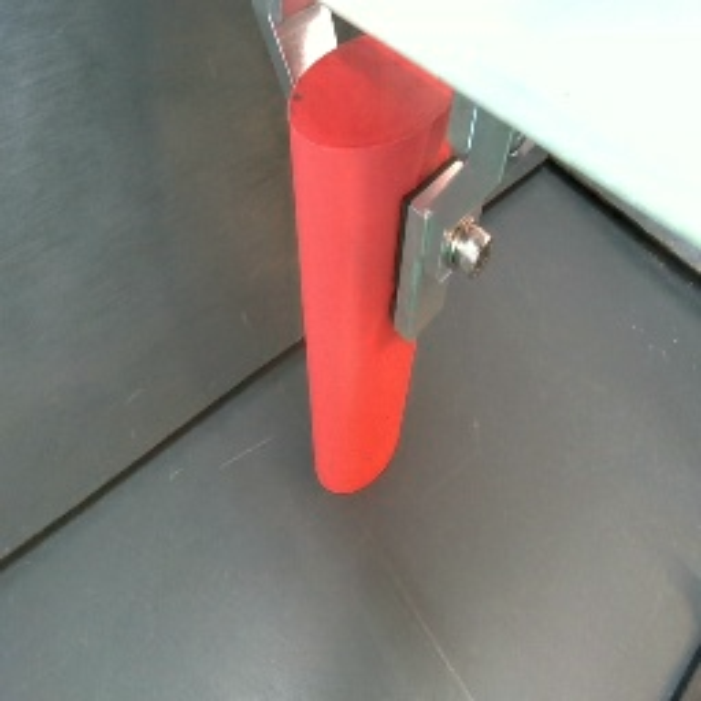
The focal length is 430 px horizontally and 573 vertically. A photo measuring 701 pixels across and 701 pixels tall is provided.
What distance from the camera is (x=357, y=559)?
20.4 centimetres

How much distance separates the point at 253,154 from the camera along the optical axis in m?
0.23

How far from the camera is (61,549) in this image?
8.12 inches

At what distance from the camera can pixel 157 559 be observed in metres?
0.20

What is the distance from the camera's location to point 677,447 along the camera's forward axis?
229 millimetres

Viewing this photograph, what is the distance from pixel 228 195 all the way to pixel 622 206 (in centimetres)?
27.2

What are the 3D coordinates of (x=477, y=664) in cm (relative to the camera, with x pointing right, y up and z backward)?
(5.9, -10.1, -18.4)

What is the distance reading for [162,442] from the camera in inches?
9.12

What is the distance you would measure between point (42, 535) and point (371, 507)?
6.32 inches

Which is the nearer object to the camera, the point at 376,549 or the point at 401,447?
the point at 376,549

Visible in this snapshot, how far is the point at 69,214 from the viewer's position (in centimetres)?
19.7

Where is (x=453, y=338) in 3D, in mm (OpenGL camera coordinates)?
(68, 7, -263)

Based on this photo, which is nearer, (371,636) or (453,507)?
(371,636)

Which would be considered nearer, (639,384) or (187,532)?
(187,532)

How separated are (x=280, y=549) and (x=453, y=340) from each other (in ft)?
0.45

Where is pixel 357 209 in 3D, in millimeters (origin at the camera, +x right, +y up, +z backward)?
(5, 33, -130)

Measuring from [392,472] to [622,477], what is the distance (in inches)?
4.73

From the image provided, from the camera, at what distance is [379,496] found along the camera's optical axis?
218mm

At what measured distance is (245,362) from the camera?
239 mm

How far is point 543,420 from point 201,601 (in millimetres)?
190

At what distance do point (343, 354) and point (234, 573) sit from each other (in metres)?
0.10
